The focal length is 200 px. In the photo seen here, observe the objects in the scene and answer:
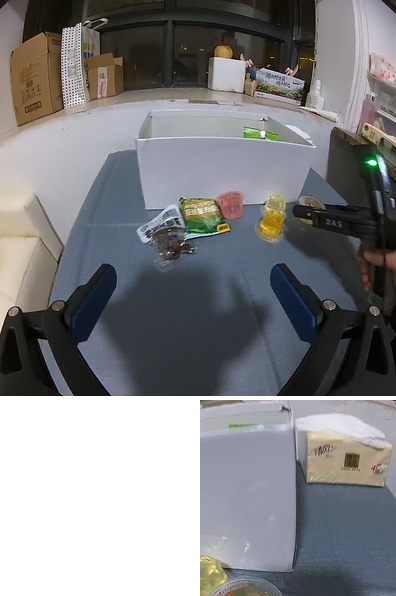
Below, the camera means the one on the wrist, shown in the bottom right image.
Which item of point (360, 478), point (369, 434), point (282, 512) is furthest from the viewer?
point (360, 478)

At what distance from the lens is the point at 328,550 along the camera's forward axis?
0.615ft

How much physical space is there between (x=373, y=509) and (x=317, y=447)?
110 millimetres

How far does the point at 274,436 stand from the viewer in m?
0.097

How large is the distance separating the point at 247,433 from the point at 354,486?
0.238 m

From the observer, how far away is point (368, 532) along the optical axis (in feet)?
0.709

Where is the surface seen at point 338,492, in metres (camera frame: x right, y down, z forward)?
(0.059, -0.010, 0.283)

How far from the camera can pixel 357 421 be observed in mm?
266

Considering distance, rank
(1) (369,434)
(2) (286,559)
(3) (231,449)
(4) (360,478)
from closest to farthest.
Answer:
(3) (231,449)
(2) (286,559)
(1) (369,434)
(4) (360,478)

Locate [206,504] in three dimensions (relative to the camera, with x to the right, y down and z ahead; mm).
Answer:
(-59, 2, 117)

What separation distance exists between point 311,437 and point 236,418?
4.54 inches

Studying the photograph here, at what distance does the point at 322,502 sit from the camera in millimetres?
258

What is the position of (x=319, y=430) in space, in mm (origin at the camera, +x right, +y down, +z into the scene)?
(35, -95, 261)

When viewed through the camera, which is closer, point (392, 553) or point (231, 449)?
point (231, 449)

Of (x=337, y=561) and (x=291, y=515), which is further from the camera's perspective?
(x=337, y=561)

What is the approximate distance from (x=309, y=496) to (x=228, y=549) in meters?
0.148

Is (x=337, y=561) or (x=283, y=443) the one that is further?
(x=337, y=561)

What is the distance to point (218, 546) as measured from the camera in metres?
0.140

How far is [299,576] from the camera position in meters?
0.158

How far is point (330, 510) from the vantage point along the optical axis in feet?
0.797

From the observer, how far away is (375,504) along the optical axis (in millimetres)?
268

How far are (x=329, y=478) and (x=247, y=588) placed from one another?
0.736ft

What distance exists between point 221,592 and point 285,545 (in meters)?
0.060
